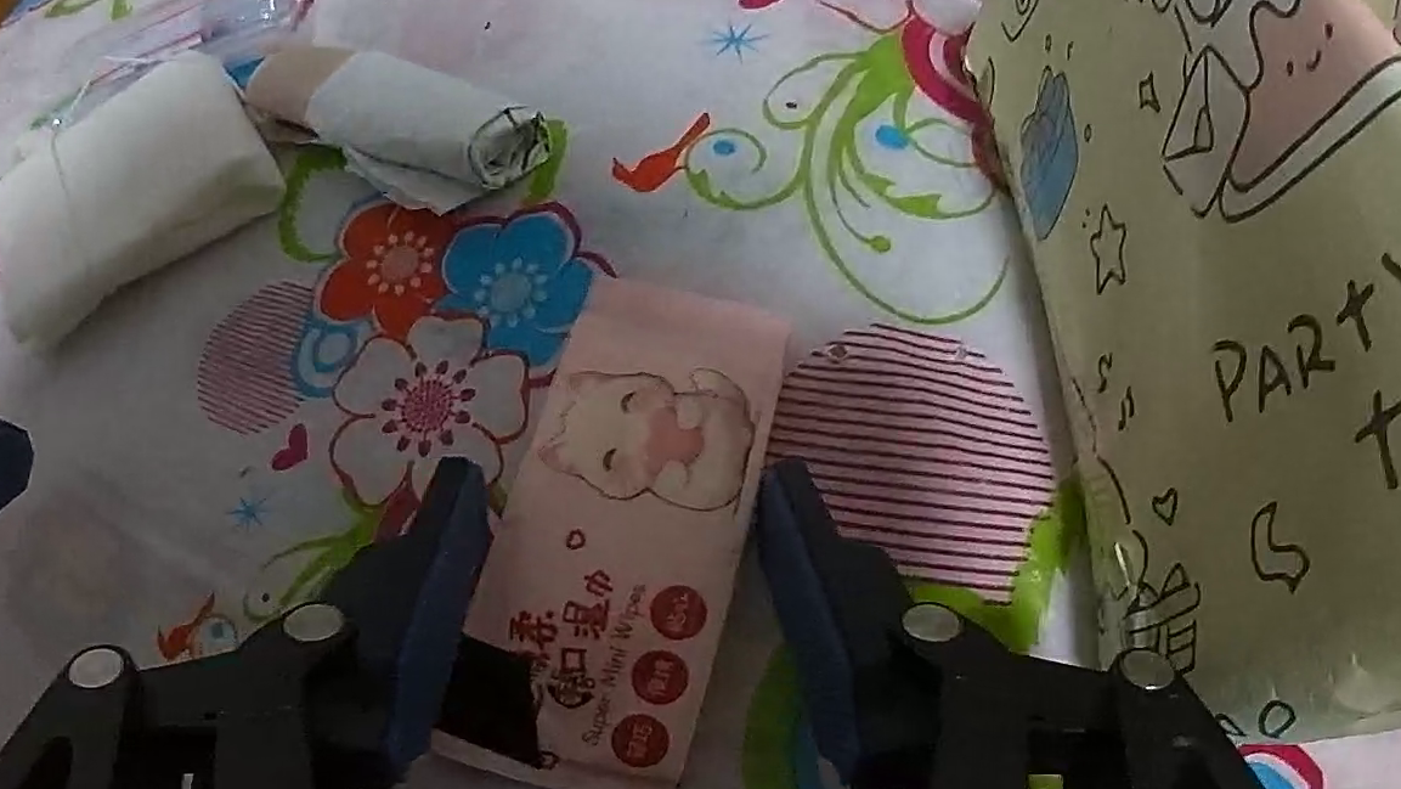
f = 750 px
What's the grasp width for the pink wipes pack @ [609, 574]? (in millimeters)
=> 39 millimeters.
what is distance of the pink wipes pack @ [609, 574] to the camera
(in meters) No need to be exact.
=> 0.11 meters.
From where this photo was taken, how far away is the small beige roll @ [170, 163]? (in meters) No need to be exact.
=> 0.17 meters.
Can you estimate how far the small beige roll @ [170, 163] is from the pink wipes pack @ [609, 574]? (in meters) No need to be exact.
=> 0.15 meters.
